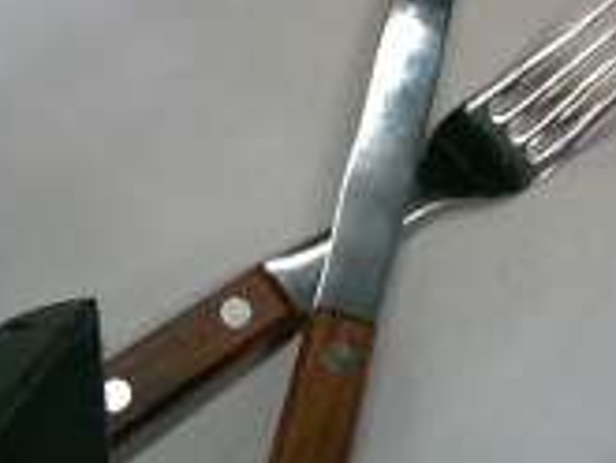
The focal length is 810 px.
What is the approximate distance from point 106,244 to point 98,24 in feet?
0.174

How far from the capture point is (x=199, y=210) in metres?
0.171

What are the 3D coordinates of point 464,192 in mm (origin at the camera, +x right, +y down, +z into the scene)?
(34, -8, 177)

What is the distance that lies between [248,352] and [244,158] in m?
0.043

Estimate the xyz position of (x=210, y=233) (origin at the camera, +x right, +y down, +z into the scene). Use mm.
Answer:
(-20, 1, 169)

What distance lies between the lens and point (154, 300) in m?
0.162

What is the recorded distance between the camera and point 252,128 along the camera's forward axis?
0.180m

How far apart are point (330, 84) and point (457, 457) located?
0.285ft

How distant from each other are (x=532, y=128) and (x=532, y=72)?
0.61 inches

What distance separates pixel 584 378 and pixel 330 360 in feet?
0.182

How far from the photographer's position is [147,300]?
0.532 feet

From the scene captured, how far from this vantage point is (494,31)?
0.196m

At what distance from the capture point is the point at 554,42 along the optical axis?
197 mm

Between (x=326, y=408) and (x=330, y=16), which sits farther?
(x=330, y=16)

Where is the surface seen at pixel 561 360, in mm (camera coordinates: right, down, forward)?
(53, 27, 166)

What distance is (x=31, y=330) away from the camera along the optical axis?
90 millimetres

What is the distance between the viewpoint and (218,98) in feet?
0.596

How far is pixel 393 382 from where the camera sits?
0.528ft

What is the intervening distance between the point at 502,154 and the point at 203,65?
7.0cm

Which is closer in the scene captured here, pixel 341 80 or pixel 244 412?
pixel 244 412

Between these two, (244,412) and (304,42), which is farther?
(304,42)
